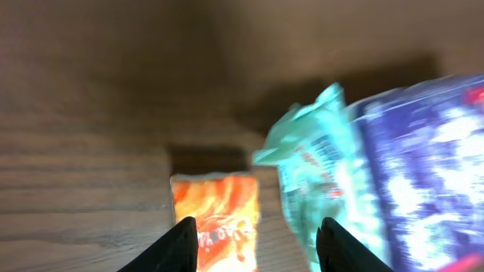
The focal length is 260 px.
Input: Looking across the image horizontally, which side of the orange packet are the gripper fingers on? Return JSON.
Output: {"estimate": "right"}
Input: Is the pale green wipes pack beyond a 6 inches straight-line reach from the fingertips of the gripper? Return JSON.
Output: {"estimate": false}
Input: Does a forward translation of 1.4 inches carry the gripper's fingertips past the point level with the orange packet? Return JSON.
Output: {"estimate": false}
